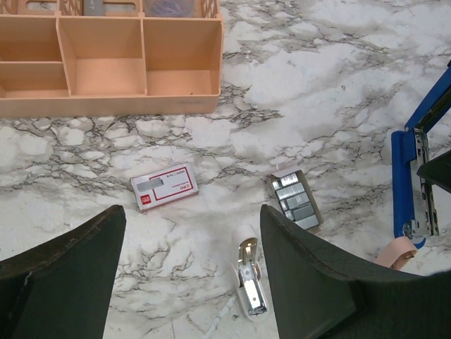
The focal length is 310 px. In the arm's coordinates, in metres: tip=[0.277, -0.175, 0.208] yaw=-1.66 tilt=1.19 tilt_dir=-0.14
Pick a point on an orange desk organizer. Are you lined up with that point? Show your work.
Orange desk organizer: at (57, 63)
Where the gripper would land if it went straight down: (175, 246)
Offset right in the image ≈ -0.128 m
Offset up in the image ≈ 0.176 m
Image right, in the arm's axes = (cos(yaw), sin(yaw)) = (cos(-1.66), sin(-1.66)) = (-0.089, -0.996)
Image up, in the arm's axes = (-sin(yaw), cos(yaw)) = (0.996, -0.089)
Move = offset right * image right + offset up * image up = -0.128 * (-0.089, -0.996) + 0.176 * (0.996, -0.089) = (0.187, 0.112) m
Target = tip + move = (0.277, -0.175) + (0.187, 0.112) = (0.464, -0.063) m
Length of the move = sqrt(0.187^2 + 0.112^2) = 0.218 m
Lined up (within 0.02 m)? 0.218 >= 0.02, so no
